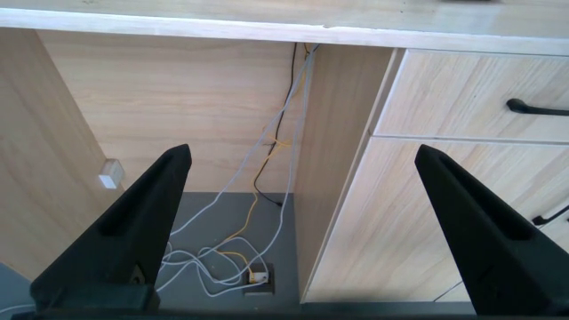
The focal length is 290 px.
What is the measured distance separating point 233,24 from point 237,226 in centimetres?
100.7

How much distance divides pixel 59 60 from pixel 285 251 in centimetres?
96.5

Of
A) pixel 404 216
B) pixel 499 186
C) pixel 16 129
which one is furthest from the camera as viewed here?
pixel 16 129

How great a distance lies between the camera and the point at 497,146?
436mm

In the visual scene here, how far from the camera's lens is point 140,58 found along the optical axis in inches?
33.68

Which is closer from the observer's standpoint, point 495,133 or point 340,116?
point 495,133

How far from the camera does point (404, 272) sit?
787 mm

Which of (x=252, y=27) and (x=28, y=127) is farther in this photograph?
(x=28, y=127)

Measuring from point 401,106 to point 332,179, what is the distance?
24.8cm

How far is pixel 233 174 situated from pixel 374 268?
68.5 cm

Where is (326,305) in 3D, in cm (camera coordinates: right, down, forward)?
(14.0, 46.2, 98.3)

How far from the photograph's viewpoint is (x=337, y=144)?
22.41 inches

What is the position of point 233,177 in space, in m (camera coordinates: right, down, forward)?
(-0.213, 0.051, 1.251)

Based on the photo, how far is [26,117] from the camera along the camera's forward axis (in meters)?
0.777

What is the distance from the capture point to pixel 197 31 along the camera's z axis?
0.302 meters

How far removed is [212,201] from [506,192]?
103.3 centimetres

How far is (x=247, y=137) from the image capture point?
1086 millimetres

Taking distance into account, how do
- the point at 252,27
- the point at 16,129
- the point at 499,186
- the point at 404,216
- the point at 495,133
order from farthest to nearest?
the point at 16,129 → the point at 404,216 → the point at 499,186 → the point at 495,133 → the point at 252,27

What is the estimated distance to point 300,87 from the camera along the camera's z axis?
0.912 meters

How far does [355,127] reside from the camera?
1.518 feet

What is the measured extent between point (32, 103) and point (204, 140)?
491 mm

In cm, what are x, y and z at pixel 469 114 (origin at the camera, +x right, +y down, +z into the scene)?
(24.4, -6.7, 39.1)

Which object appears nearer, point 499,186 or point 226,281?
point 499,186
